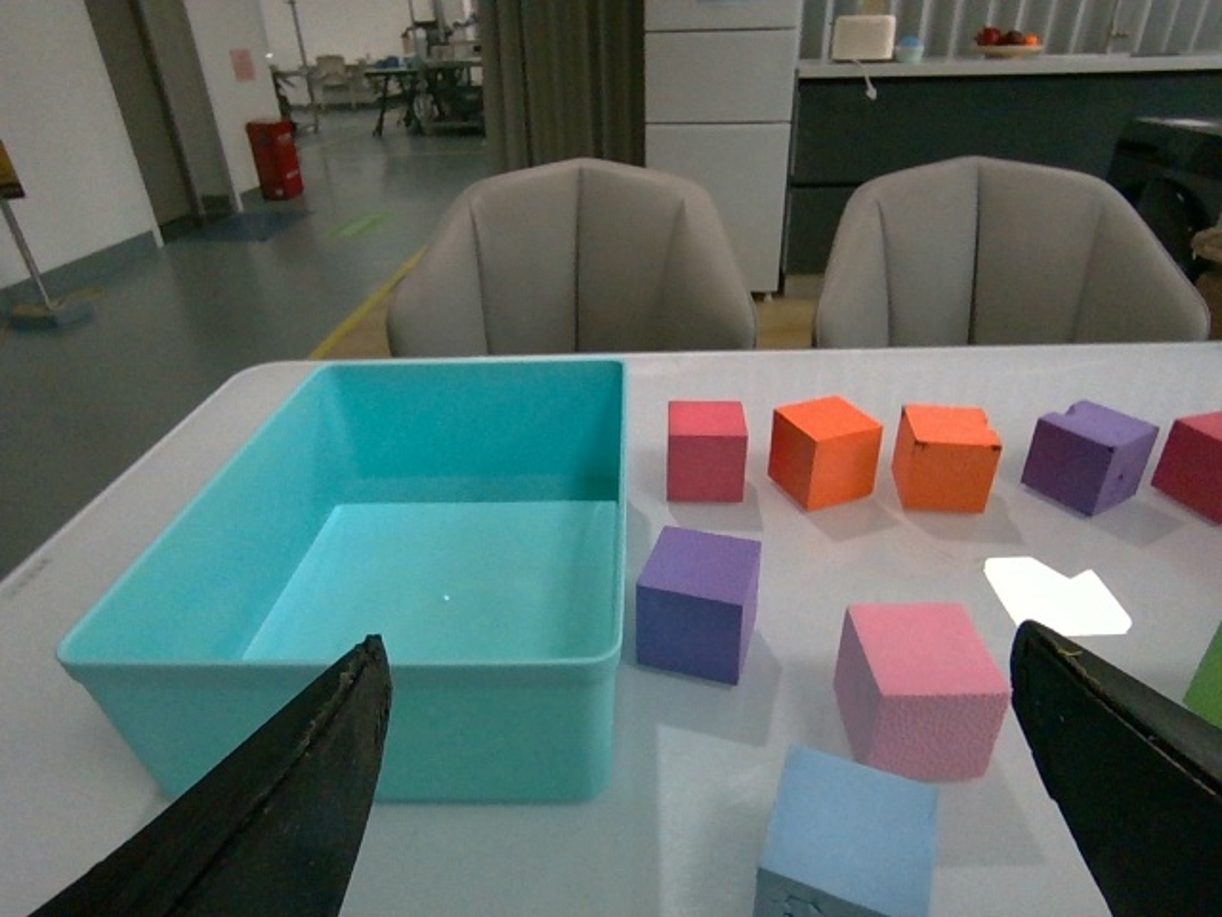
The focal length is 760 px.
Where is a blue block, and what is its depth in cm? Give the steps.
Position in the image: (850, 849)
Endpoints: (769, 830), (935, 853)
Apparent size = √((935 - 769)² + (853 - 830)²) = 168 px
Real size ≈ 5.9 cm
Depth = focal length × real size / apparent size = 760 × 5.9 / 168 = 26.7 cm
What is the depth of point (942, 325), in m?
1.035
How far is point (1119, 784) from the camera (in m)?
0.080
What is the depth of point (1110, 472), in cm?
53.7
